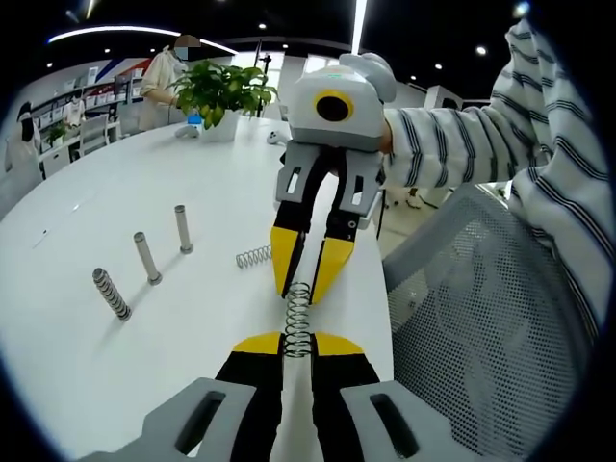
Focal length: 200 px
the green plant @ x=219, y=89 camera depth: 19.3 inches.
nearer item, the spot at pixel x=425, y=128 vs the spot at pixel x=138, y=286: The spot at pixel x=138, y=286.
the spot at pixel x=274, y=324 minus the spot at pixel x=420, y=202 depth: -117.8 inches.
